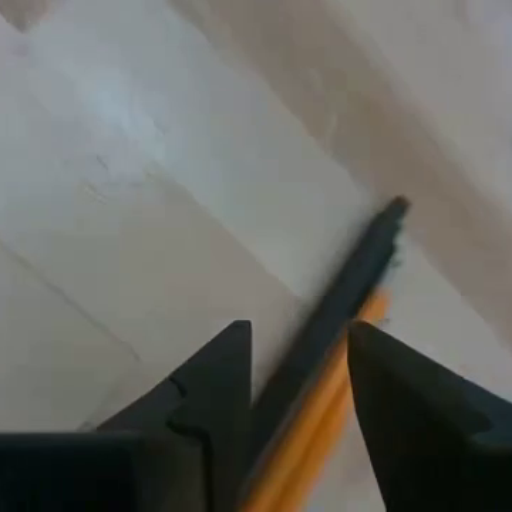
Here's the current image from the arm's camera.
Which way does the orange pencil @ <334, 384> need to move, left or right, to be horizontally centred in the photo?
Answer: left
Relative to the black pen @ <349, 290>, is the gripper on the right or the left in this photo?
Answer: left
in the photo, does the black pen @ <349, 290> have to go down or up to get to the orange pencil @ <334, 384>?
Answer: down
